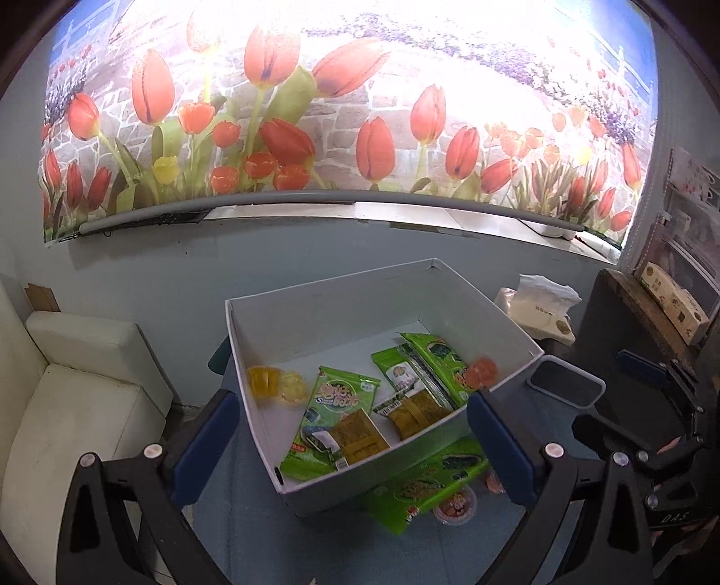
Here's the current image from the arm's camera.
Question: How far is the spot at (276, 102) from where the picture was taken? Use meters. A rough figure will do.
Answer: I'd estimate 0.29 meters.

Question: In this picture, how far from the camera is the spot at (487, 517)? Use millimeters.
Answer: Close to 211 millimeters.

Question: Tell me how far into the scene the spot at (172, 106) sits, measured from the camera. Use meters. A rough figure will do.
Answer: The spot at (172, 106) sits about 0.26 meters away.

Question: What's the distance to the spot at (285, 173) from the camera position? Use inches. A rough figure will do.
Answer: Approximately 14 inches.

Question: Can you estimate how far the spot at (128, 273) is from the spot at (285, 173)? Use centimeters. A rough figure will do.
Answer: roughly 44 centimeters

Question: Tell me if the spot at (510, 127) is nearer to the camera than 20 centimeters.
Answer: no

